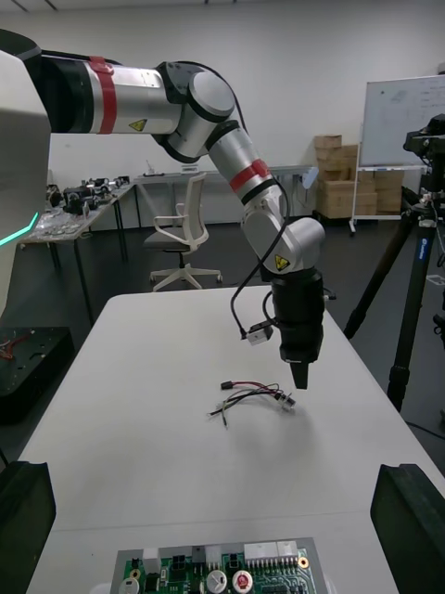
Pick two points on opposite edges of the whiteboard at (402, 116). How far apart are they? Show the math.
Physical span ≈ 85.4 cm
Edge pixels: (402, 80), (402, 163)
Apparent span = 163 − 80 = 83 px
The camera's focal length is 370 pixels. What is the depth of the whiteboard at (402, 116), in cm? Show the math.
Depth = focal length × physical span / apparent span = 370 × 85.4 / 83 = 380.7 cm
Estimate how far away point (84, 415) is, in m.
0.76
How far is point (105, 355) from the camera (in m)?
0.97
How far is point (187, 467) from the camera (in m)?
0.62
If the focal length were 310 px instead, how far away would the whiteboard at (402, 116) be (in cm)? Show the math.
Depth = focal length × physical span / apparent span = 310 × 85.4 / 83 = 319.0 cm
